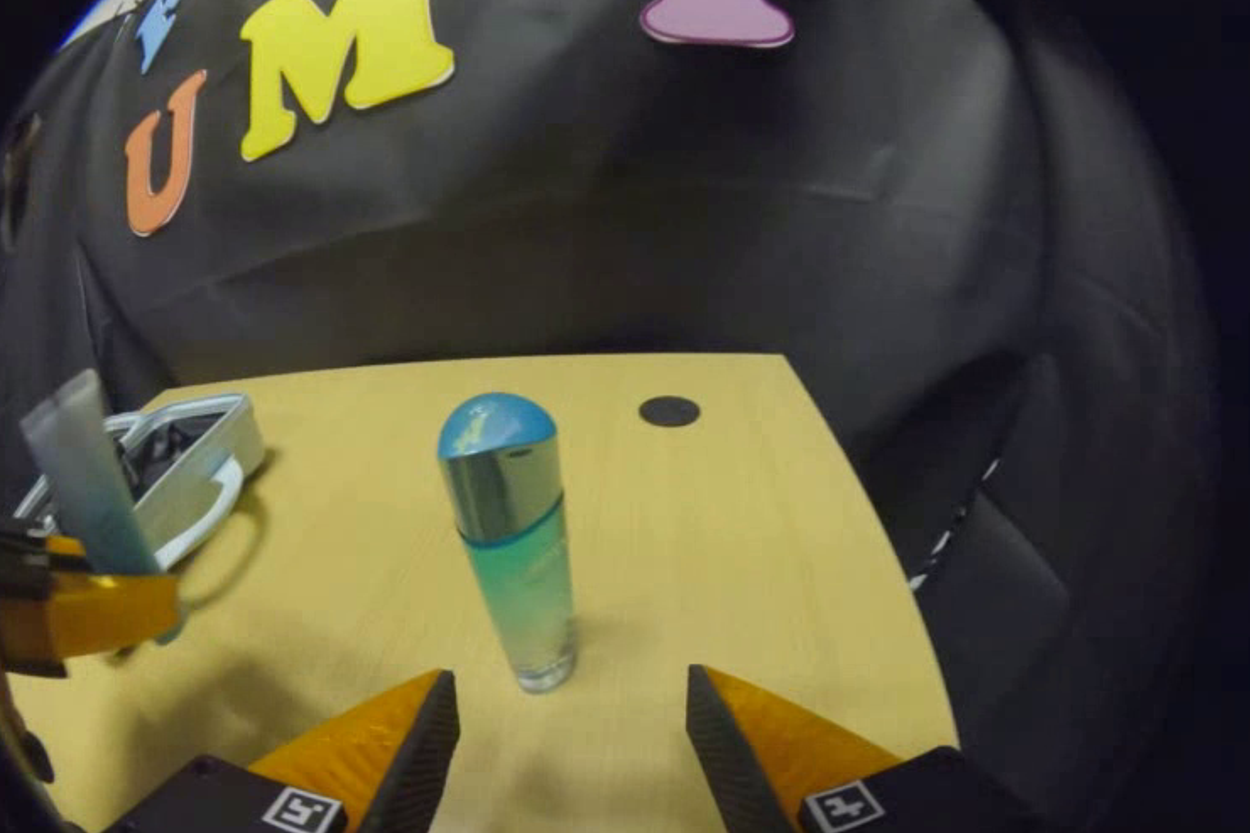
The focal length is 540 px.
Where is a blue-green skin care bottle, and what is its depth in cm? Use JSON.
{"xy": [494, 440], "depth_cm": 14.0}
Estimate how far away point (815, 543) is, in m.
0.284
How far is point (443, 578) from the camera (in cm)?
29.1
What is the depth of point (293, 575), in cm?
30.2
